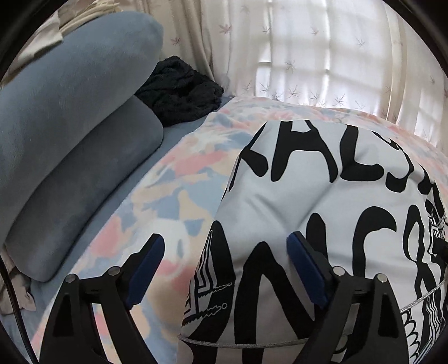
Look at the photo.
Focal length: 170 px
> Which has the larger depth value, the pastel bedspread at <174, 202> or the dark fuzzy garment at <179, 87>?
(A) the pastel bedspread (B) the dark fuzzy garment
(B)
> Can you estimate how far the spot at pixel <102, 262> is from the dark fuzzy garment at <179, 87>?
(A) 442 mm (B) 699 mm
(B)
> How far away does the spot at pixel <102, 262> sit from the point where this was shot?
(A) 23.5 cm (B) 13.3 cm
(A)
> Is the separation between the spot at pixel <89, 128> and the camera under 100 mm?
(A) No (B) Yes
(A)
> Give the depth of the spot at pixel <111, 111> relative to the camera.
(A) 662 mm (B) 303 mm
(B)
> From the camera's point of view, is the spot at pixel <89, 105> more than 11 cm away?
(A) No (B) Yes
(B)
